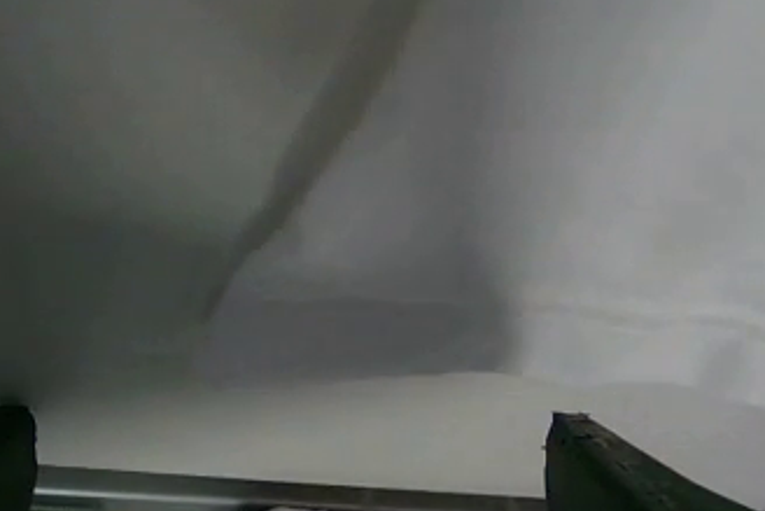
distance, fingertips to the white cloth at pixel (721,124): 3.1 in.
